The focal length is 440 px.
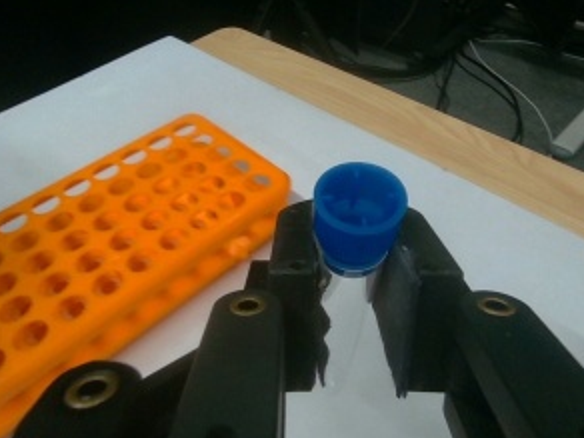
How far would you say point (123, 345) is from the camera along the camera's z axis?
259 mm

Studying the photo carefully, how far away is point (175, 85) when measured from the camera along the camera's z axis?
47.9 cm

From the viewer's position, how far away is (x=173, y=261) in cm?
25.7

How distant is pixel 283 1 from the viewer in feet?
4.81

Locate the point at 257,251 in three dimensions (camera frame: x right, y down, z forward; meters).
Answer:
(-0.025, 0.023, 0.313)

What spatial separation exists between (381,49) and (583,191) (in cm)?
133.4

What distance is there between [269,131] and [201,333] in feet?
0.69

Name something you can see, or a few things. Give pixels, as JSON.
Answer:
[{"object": "clear tube", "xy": [361, 217]}]

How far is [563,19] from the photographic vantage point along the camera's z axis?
4.399 ft

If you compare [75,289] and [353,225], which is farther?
[75,289]

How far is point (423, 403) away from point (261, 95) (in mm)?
333

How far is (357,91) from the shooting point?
0.48 meters

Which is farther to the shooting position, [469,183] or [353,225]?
[469,183]

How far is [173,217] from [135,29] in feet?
3.51

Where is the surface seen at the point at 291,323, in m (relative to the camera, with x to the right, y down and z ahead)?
(0.000, 0.018, 0.077)

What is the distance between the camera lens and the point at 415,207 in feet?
1.10

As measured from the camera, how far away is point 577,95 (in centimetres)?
147.2

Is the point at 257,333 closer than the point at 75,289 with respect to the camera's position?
Yes
